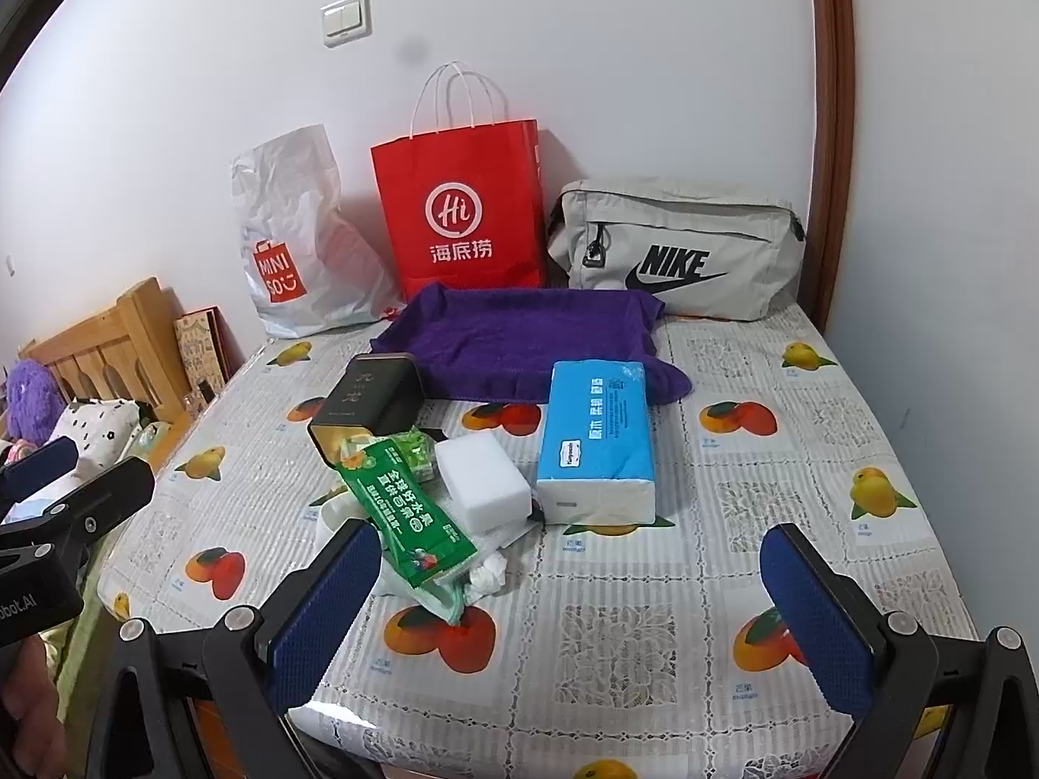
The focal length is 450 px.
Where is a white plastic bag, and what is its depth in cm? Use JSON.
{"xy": [314, 274], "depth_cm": 55.4}
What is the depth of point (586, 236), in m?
0.609
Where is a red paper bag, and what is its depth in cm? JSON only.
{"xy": [459, 192], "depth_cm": 57.1}
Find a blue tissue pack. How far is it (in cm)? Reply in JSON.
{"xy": [596, 467], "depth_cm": 32.5}
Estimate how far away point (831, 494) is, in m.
0.348
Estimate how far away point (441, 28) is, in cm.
50.9
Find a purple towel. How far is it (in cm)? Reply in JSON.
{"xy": [495, 345], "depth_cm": 57.0}
